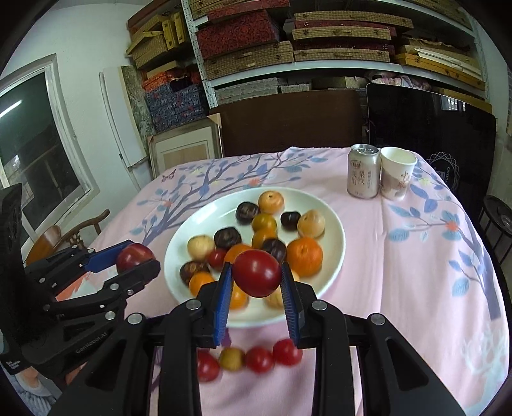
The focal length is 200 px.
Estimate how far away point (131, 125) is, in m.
1.160
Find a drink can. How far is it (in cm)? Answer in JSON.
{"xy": [363, 179], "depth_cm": 30.9}
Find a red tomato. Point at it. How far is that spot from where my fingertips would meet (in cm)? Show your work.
Where the fingertips would meet: pixel (258, 272), depth ≈ 12.9 cm
Red tomato: pixel (256, 272), depth ≈ 10.8 cm
Forward = object depth - fingertip depth = 10.8 - 12.9 = -2.1 cm
Right of the fingertips ≈ -0.1 cm
Down from the fingertips ≈ -0.7 cm
Distance = √(forward² + right² + down²) = √((-2.1)² + (-0.1)² + (-0.7)²) = 2.2 cm
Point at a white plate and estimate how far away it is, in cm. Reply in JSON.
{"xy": [216, 215], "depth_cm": 35.5}
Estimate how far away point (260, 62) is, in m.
0.829
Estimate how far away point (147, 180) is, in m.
1.424
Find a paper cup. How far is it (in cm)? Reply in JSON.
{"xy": [397, 171], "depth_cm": 26.4}
